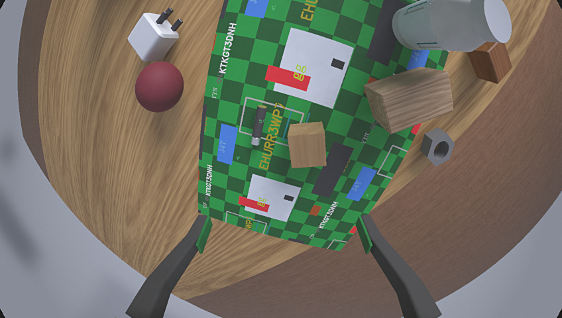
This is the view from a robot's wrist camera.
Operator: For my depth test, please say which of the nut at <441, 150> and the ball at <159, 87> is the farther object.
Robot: the nut
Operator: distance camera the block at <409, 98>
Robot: 13.2 centimeters
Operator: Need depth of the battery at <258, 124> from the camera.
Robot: 20.6 centimeters
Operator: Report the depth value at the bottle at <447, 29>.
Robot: 7.6 centimeters
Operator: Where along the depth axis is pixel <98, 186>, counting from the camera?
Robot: 33.2 centimeters
